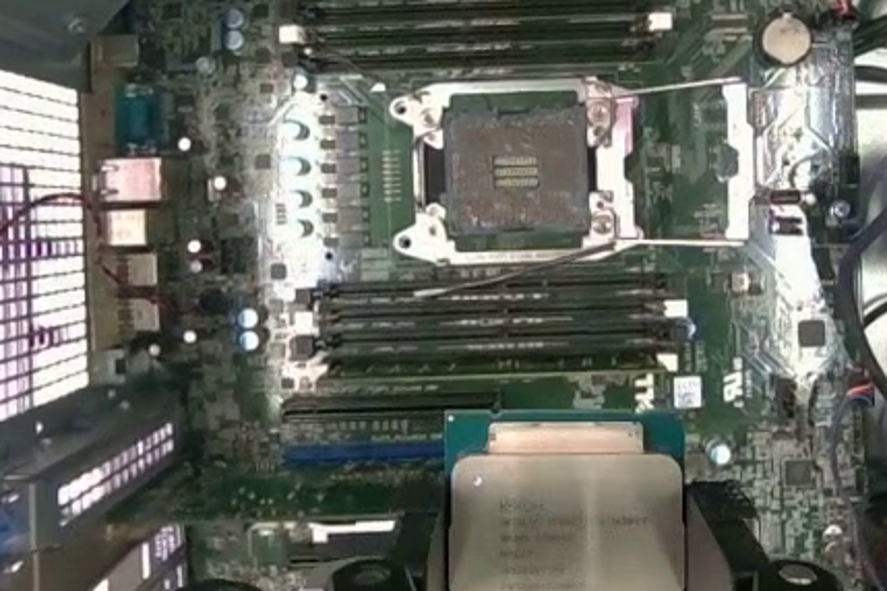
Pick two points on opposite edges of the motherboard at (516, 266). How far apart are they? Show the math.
True size ≈ 28.6 cm
Edges: (113, 286), (809, 253)
Size in the image = sqrt((809 - 113)^2 + (286 - 253)^2) = 697 px
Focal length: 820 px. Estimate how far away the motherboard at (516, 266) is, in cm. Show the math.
Depth = focal length * true size / size in the image = 820 * 28.6 / 697 = 33.6 cm
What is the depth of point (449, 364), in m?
0.342
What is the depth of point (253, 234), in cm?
34.4
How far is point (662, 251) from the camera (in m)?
0.343
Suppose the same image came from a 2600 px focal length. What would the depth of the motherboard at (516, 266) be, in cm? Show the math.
Depth = focal length * true size / size in the image = 2600 * 28.6 / 697 = 106.7 cm
